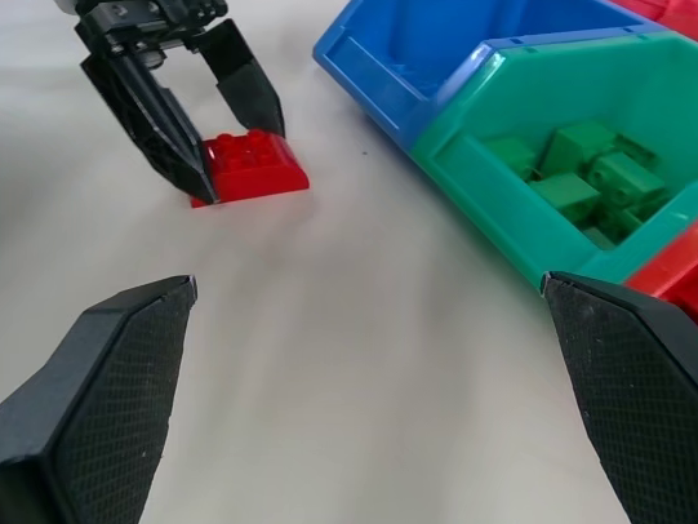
Let me check the distance from the spot at (8, 192) to the spot at (416, 214). I need it in inches. Leave out the unit. 7.8
Looking at this photo, what's the depth of the spot at (416, 214), in inches? Leave out the unit. 10.4
Roughly how much farther back than the spot at (413, 501) is the spot at (383, 112), in inches? Leave out the unit. 4.3
Need depth of the spot at (8, 192) from the camera. I need it in inches. Leave out the unit. 9.4
Please tell me the depth of the spot at (44, 312) as seen from the camera. I need it in inches. Leave out the unit. 7.8
Give me the range from the camera to the spot at (467, 280). I need it in inches. Leave out the unit. 9.2
Quick one: depth of the spot at (127, 7), in inches? Leave out the unit. 8.1
